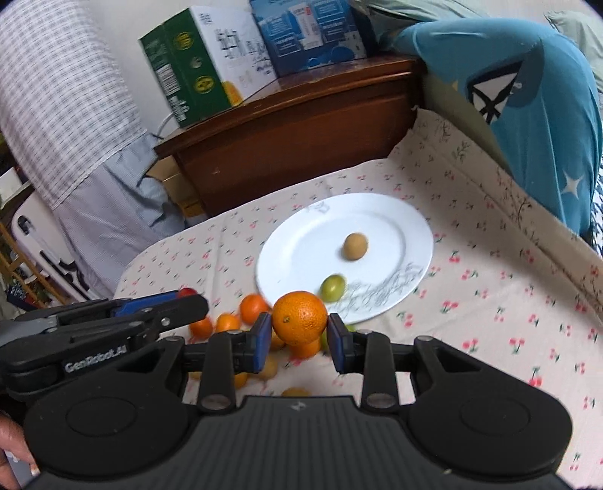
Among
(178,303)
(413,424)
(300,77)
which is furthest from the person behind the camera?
(300,77)

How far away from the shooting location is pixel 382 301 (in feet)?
0.814

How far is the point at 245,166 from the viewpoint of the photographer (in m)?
0.486

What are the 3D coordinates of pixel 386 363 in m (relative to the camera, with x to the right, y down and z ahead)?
(0.026, 0.032, 0.075)

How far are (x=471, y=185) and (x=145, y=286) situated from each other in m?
0.504

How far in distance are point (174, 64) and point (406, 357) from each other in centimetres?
49.2

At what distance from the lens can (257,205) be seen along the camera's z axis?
0.470 metres

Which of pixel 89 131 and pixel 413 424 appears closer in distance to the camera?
pixel 413 424

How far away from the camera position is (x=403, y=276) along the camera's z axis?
0.261 m

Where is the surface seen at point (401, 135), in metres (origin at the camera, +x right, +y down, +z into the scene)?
(0.177, -0.203, 0.429)

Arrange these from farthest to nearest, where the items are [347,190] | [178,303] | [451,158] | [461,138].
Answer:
[347,190], [451,158], [461,138], [178,303]

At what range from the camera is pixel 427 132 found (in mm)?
365

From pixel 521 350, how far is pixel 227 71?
0.530m

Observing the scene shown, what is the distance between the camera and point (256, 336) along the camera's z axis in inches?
4.30

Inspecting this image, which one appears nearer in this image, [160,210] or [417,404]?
[417,404]

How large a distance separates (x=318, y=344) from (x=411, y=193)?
0.255 meters

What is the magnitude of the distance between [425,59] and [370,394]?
1.406 feet

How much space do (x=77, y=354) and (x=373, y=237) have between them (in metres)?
0.306

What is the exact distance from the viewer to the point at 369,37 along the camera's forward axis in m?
0.463

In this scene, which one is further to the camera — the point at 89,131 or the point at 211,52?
the point at 89,131

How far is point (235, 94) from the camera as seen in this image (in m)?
0.404

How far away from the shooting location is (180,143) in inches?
17.35

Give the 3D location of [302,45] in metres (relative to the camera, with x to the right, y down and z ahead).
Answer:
(0.010, -0.479, 0.519)
